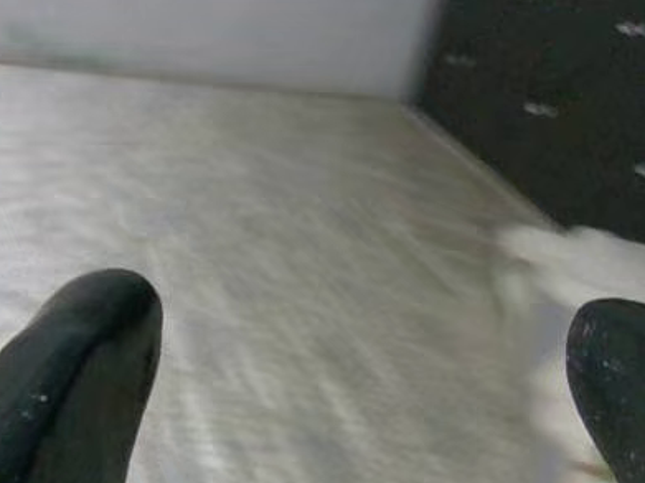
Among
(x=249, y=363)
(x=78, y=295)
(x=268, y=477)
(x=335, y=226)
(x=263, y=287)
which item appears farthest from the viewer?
(x=335, y=226)

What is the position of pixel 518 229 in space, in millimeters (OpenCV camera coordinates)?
(274, -15, 938)

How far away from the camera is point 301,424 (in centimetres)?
65.5

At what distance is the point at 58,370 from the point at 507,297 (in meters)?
0.875

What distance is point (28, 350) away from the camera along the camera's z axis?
0.243ft

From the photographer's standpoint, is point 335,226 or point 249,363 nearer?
point 249,363

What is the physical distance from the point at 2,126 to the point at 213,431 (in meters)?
0.663

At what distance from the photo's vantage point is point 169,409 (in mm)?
631

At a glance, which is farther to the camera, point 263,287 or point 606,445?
point 263,287

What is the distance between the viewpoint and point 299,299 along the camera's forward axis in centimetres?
83.7

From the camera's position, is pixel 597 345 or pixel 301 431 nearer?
pixel 597 345

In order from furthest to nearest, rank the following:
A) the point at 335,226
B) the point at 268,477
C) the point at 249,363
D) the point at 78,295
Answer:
the point at 335,226
the point at 249,363
the point at 268,477
the point at 78,295

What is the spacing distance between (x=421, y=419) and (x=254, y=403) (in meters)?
0.180

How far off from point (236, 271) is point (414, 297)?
0.242 m

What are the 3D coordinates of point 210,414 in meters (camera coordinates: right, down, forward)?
(-0.108, 0.168, 0.639)

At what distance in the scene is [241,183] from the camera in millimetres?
1060

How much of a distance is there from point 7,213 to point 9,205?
0.063 ft

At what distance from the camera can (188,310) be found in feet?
2.508

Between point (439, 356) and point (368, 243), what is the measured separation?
0.246 metres

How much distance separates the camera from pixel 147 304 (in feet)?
0.323

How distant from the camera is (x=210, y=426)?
2.057ft

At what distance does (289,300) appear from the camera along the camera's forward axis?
828 millimetres

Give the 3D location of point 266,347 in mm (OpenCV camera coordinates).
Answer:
(-63, 119, 744)
